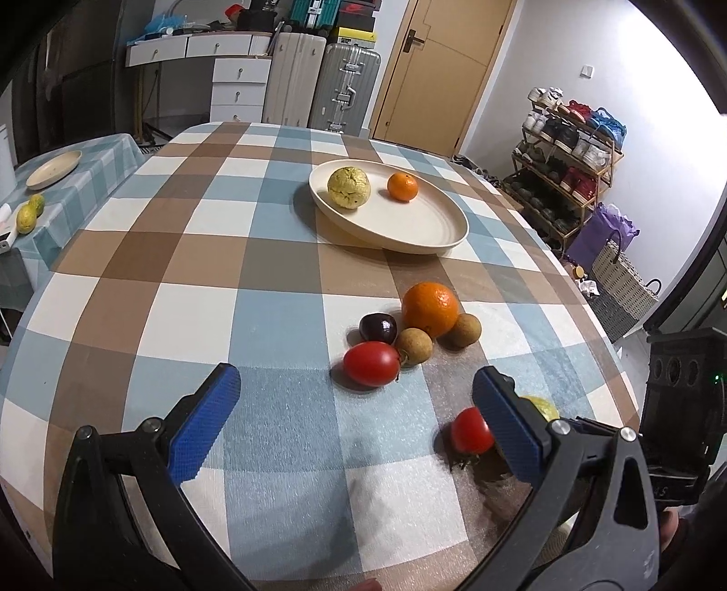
more distant of the shallow cream oval plate @ column 436, row 237 / the red oval tomato @ column 371, row 364: The shallow cream oval plate
the spot at pixel column 428, row 166 vs the dark purple plum @ column 378, row 328 closest: The dark purple plum @ column 378, row 328
straight-line distance the spot at pixel column 580, row 249 to the shallow cream oval plate @ column 436, row 237: 1577 mm
the spot at pixel column 580, row 249 depth beyond the spot at pixel column 243, row 308: 1080 mm
the spot at pixel column 304, row 372 vs the spot at pixel column 355, row 235 farther: The spot at pixel column 355, row 235
distance from camera to the spot at pixel column 485, row 245: 407 mm
the spot at pixel column 270, row 350 observed depth: 197 mm
